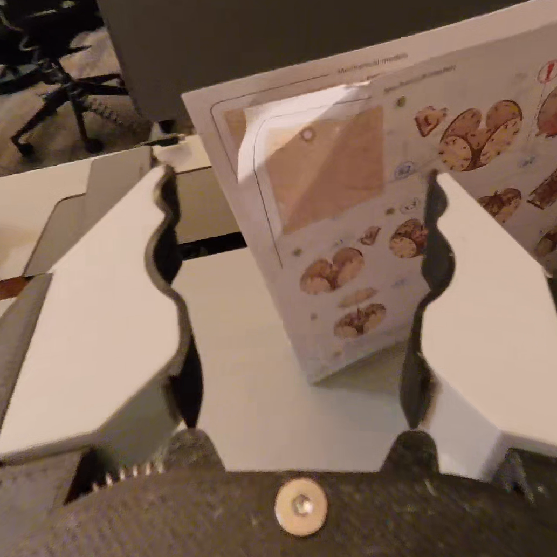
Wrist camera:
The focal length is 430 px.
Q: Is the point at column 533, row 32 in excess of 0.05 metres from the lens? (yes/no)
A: Yes
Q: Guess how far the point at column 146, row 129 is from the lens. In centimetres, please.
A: The point at column 146, row 129 sits about 194.9 centimetres away.
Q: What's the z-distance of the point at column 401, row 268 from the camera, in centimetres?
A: That's 17.9 centimetres.
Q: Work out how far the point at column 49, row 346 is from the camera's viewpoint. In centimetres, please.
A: Estimated at 7.9 centimetres.
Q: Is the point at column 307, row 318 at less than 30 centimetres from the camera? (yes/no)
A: Yes
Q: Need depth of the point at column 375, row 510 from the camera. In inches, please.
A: I'd estimate 2.1 inches.
